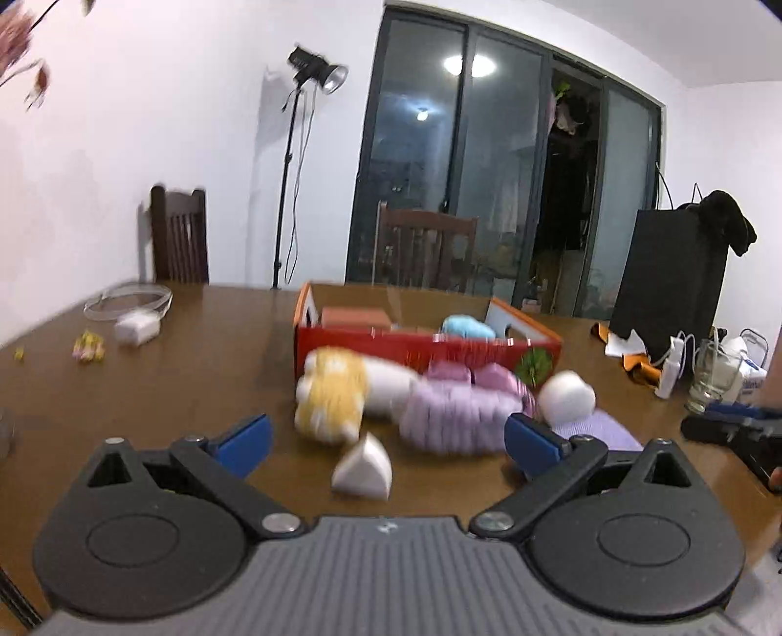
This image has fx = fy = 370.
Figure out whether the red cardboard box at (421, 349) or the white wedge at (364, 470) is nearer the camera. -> In the depth comparison of the white wedge at (364, 470) and the red cardboard box at (421, 349), the closer one is the white wedge.
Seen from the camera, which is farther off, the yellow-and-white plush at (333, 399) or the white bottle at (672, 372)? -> Measured from the camera, the farther of the yellow-and-white plush at (333, 399) and the white bottle at (672, 372) is the white bottle.
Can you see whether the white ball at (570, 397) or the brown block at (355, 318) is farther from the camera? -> Of the white ball at (570, 397) and the brown block at (355, 318), the more remote from the camera is the brown block.
